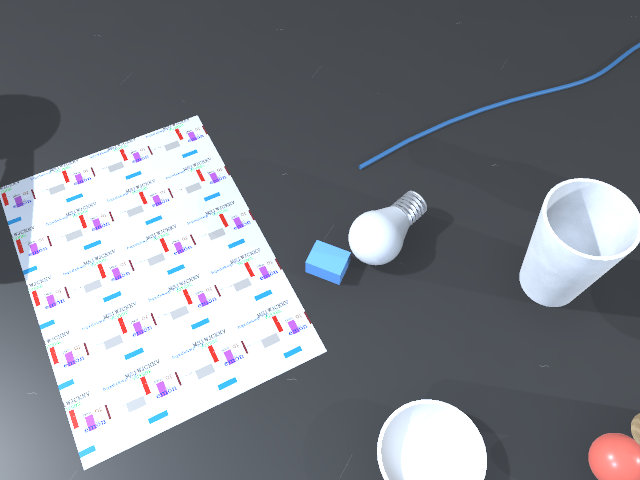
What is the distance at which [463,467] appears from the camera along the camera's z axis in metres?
0.474

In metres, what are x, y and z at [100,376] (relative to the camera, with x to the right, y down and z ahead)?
(-0.181, 0.113, 0.517)

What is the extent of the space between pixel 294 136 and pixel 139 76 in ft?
0.635

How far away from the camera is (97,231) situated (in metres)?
0.589

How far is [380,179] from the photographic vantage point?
2.040 ft

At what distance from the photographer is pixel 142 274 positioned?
0.566 metres

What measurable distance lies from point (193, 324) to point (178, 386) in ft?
0.181

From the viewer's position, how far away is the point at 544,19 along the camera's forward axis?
0.744 meters

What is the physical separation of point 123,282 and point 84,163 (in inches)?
5.81

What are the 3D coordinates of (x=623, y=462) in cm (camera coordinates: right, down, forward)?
(21.6, 15.9, 44.6)

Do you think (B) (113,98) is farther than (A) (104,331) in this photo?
Yes

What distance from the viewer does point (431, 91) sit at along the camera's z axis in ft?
2.241

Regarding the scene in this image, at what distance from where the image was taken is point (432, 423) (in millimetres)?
491

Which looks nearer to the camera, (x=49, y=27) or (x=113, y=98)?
(x=113, y=98)

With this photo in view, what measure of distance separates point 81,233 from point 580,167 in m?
0.493

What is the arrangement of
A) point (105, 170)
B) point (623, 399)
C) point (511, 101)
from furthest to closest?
point (511, 101)
point (105, 170)
point (623, 399)

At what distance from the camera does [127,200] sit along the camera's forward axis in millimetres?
607

